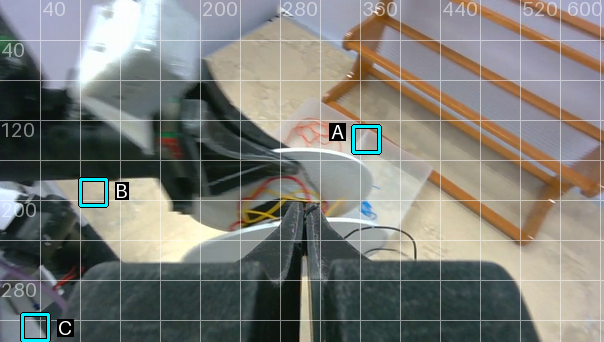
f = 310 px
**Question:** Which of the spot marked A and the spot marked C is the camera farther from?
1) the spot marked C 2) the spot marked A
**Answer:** 2

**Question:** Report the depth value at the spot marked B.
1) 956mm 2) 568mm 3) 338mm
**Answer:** 2

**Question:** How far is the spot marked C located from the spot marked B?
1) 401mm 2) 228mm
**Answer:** 2

